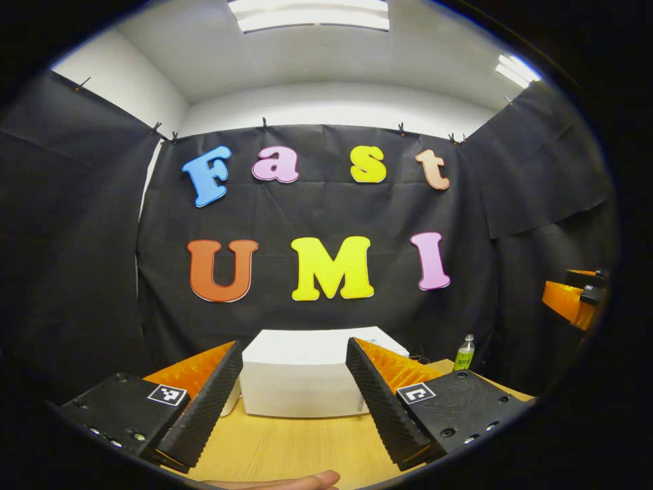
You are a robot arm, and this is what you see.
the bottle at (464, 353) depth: 0.50 m
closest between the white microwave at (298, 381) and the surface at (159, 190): The white microwave at (298, 381)
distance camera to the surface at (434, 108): 1.38 m
